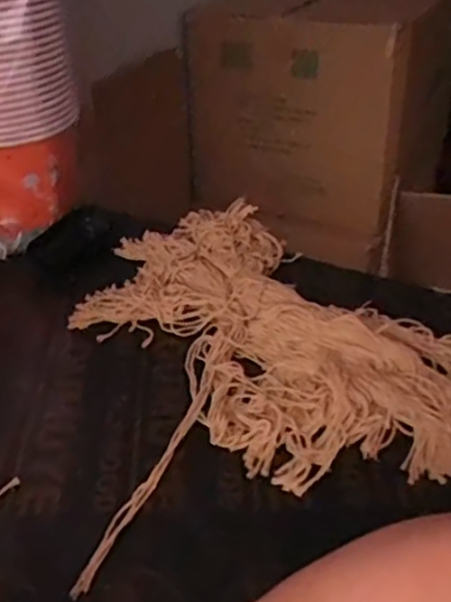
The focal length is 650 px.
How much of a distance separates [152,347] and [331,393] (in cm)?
16.4

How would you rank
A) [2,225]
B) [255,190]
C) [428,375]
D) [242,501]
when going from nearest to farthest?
[242,501]
[428,375]
[2,225]
[255,190]

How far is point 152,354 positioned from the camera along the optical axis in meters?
0.566

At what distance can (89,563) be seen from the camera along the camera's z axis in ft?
1.320

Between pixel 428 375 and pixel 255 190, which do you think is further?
pixel 255 190

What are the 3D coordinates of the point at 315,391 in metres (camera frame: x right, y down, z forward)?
(0.065, 0.065, 0.497)

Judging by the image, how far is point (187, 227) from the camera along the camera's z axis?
70.3 centimetres

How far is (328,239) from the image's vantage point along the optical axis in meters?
1.522

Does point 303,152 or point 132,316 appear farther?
point 303,152

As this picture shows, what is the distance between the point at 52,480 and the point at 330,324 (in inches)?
9.65

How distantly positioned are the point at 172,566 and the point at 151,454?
3.35 inches

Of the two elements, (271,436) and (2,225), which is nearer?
(271,436)

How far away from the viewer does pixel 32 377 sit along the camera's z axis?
54.3 cm

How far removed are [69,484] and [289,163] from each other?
40.29 inches

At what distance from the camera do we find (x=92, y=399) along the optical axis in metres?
0.526

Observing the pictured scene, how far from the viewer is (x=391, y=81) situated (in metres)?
1.067

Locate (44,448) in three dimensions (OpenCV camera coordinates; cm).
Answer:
(-13.2, 10.6, 48.2)

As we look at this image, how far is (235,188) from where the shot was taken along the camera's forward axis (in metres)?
1.531

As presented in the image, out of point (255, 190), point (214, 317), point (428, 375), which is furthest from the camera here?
point (255, 190)

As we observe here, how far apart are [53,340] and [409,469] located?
0.312m

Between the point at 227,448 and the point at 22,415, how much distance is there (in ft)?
0.532

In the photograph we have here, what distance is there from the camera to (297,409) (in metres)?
0.490

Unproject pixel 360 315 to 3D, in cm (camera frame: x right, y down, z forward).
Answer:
(10.8, 1.0, 54.5)
